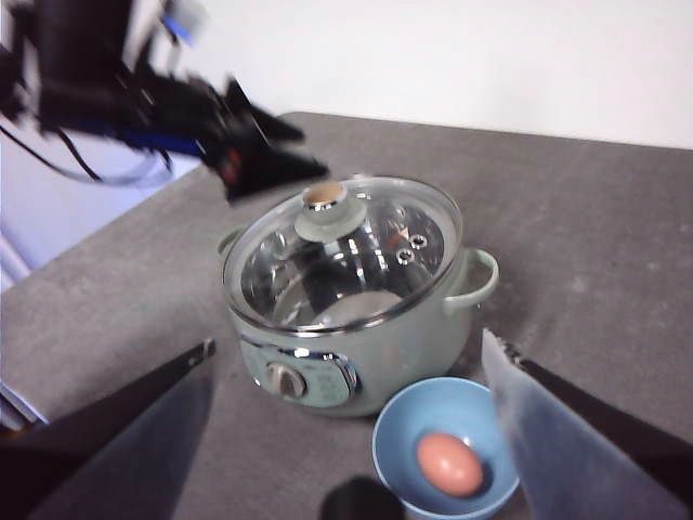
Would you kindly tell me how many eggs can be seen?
There is one egg.

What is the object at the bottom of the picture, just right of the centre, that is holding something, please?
A blue bowl

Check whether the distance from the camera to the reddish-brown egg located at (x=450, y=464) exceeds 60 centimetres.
No

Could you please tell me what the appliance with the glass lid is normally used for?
Cooking food

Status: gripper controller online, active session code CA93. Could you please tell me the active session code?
The active session code is CA93.

